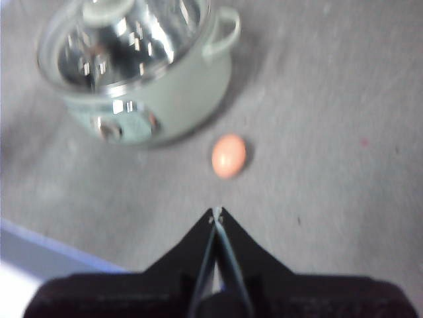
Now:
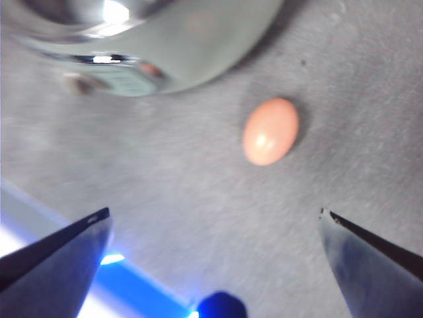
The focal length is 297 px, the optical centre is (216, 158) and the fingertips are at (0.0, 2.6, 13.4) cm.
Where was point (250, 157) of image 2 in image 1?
[218, 174]
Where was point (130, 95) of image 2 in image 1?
[134, 140]
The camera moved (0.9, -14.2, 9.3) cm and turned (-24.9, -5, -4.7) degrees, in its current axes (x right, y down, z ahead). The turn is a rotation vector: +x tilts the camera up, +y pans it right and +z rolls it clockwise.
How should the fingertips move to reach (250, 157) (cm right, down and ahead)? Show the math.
In image 1: (218, 174)
Lens distortion: small
Without the rotation = (218, 174) rotated by (24.9, 5, 4.7) degrees = (250, 40)
Shift in y = 40 − 157 = -117 px
Pixels from centre = 40 − 158 = -118 px
Depth = (focal length × move down − pixels from centre × move ahead) / shift = (297 × (-14.2) − (-118) × 9.3) / (-117) = (-4217.4 − (-1097.4)) / (-117) = -3120 / (-117) = 26.7 cm
Right of the camera = (x − centre x) × depth / focal length = (250 − 216) × 26.7 / 297 = 3.1 cm
Down from the camera = (y − centre y) × depth / focal length = (157 − 158) × 26.7 / 297 = -0.1 cm
Offset = (right, down, depth) − fingertips = (3.1, -0.1, 26.7) − (0.0, 2.6, 13.4) = (3.1, -2.7, 13.3) cm
Would the fingertips close on that exact spot? no
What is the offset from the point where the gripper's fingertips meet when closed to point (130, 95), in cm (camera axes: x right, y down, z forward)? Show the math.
In image 1: (134, 140)
Lens distortion: small
Without the rotation = (134, 140) rotated by (24.9, 5, 4.7) degrees = (160, -7)
Shift in y = -7 − 95 = -102 px
Pixels from centre = -7 − 158 = -165 px
Depth = (focal length × move down − pixels from centre × move ahead) / shift = (297 × (-14.2) − (-165) × 9.3) / (-102) = (-4217.4 − (-1534.5)) / (-102) = -2682.9 / (-102) = 26.3 cm
Right of the camera = (x − centre x) × depth / focal length = (130 − 216) × 26.3 / 297 = -7.6 cm
Down from the camera = (y − centre y) × depth / focal length = (95 − 158) × 26.3 / 297 = -5.6 cm
Offset = (right, down, depth) − fingertips = (-7.6, -5.6, 26.3) − (0.0, 2.6, 13.4) = (-7.6, -8.2, 12.9) cm
Would the fingertips close on that exact spot? no
